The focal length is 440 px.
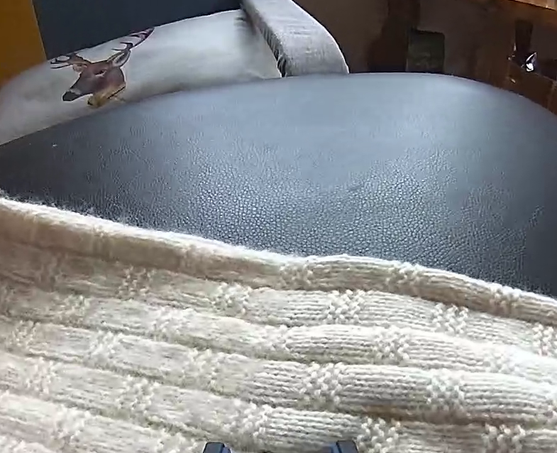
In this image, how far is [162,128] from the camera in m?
0.287

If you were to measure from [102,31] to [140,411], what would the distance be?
81.6cm

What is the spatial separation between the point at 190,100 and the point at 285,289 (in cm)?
21.6

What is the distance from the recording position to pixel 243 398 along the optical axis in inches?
4.94

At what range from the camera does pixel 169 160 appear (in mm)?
251

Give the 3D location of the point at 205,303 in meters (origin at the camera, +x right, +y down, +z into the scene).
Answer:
(-0.026, 0.027, 0.154)

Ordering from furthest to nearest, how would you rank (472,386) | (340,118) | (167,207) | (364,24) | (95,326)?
(364,24), (340,118), (167,207), (95,326), (472,386)

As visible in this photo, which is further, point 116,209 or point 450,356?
point 116,209

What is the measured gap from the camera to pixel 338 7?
3.501 ft

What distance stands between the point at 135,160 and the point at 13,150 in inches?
5.67

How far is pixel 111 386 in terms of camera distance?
0.432 feet

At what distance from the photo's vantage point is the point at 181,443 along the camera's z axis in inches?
4.58

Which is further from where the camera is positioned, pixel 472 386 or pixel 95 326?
pixel 95 326

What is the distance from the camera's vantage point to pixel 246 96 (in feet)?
1.027

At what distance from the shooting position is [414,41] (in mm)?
1045

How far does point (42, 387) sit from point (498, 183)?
0.770 feet

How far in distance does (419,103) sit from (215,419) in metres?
0.256

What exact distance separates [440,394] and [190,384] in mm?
78

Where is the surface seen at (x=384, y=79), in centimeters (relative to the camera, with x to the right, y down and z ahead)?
(8.2, -12.1, 33.0)

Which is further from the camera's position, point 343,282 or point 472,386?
point 343,282

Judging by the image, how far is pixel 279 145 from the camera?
9.91 inches

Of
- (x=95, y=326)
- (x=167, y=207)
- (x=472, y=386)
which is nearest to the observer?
(x=472, y=386)

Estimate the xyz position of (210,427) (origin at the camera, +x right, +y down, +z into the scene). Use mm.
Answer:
(-21, 60, 119)
